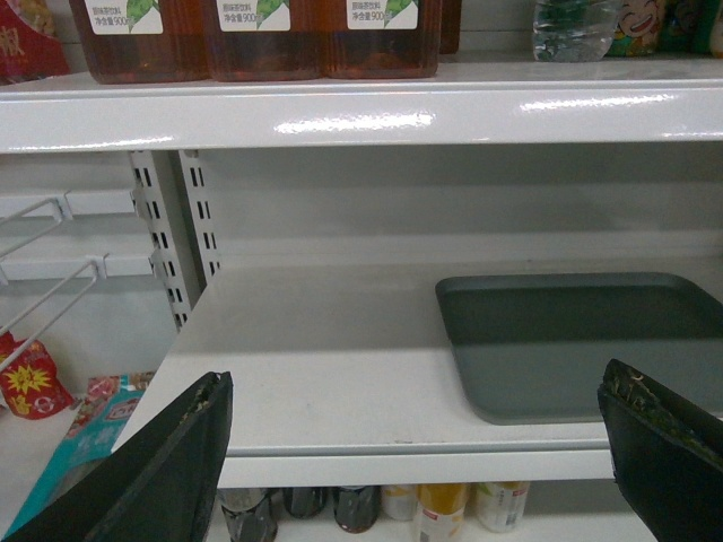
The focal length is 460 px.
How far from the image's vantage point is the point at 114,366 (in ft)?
2.478

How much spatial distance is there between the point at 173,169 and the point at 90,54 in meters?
0.383

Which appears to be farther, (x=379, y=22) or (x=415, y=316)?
(x=415, y=316)

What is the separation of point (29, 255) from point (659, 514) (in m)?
0.774

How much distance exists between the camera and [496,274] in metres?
0.651

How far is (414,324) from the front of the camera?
0.552 metres

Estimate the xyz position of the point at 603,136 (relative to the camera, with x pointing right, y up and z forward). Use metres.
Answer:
(0.130, 0.081, 0.254)

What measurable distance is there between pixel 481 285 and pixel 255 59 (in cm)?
43.8

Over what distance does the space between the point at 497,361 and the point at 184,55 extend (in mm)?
392

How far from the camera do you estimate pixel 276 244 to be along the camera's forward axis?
2.210ft

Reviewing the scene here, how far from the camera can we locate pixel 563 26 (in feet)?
1.187

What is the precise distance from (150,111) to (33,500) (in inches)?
23.63

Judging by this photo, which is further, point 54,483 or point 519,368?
point 54,483

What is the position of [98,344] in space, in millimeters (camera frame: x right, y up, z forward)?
(-437, -103, 732)

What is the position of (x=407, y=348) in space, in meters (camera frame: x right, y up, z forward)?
(0.040, -0.075, 0.512)

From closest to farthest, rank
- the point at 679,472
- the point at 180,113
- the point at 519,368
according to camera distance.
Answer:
the point at 679,472 < the point at 180,113 < the point at 519,368

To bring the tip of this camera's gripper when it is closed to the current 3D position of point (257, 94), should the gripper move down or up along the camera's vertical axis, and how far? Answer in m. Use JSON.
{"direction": "up", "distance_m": 0.124}

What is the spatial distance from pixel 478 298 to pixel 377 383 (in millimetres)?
202

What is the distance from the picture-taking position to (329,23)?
0.255 metres

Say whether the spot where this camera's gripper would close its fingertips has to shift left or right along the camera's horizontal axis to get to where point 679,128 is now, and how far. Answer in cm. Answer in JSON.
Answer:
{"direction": "right", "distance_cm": 16.2}

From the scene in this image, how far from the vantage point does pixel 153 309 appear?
713 mm

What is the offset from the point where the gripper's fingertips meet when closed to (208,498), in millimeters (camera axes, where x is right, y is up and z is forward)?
(-42, -22, -7)

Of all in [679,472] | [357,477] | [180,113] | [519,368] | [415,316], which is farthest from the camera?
[415,316]

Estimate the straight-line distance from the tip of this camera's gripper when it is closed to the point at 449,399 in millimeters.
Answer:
360

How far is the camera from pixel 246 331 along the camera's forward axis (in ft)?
1.819

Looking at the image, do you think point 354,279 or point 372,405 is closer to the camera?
point 372,405

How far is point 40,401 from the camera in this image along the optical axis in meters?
0.718
